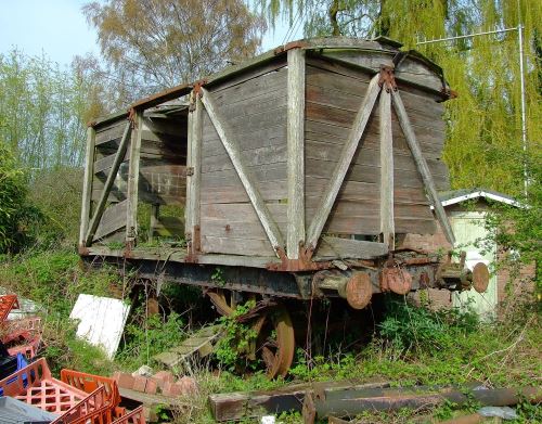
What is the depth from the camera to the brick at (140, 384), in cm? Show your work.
Opposite edges: (140, 375), (140, 391)
True size across the line of sight ≈ 16.6 cm
Apparent size = 391 - 375 = 16 px
Focal length ≈ 550 px
Depth = focal length * true size / apparent size = 550 * 16.6 / 16 = 570.6 cm
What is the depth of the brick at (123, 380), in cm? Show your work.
Opposite edges: (112, 376), (133, 377)
True size across the line of sight ≈ 21.4 cm
Apparent size = sqrt((133 - 112)^2 + (377 - 376)^2) = 21 px
Depth = focal length * true size / apparent size = 550 * 21.4 / 21 = 560.5 cm
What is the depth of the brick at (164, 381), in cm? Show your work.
Opposite edges: (159, 370), (169, 387)
True size across the line of sight ≈ 20.4 cm
Apparent size = sqrt((169 - 159)^2 + (387 - 370)^2) = 20 px
Depth = focal length * true size / apparent size = 550 * 20.4 / 20 = 561.0 cm
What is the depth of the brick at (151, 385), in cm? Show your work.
Opposite edges: (151, 377), (151, 394)
True size across the line of sight ≈ 17.0 cm
Apparent size = 394 - 377 = 17 px
Depth = focal length * true size / apparent size = 550 * 17.0 / 17 = 550.0 cm
